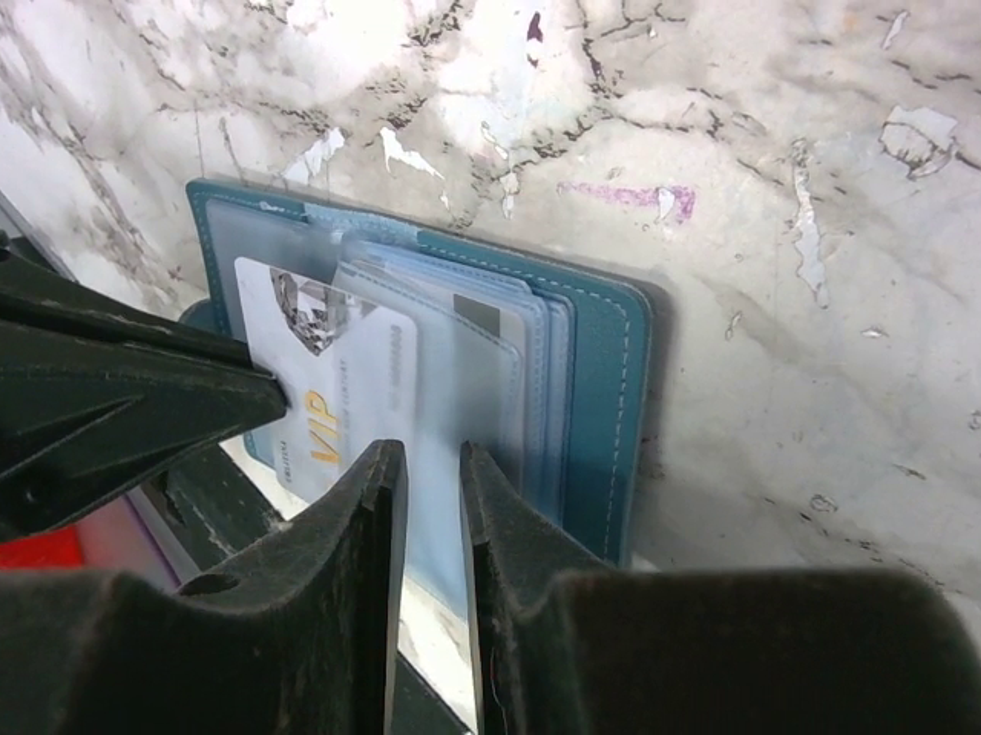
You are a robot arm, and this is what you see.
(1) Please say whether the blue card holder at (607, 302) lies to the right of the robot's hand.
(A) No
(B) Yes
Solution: (B) Yes
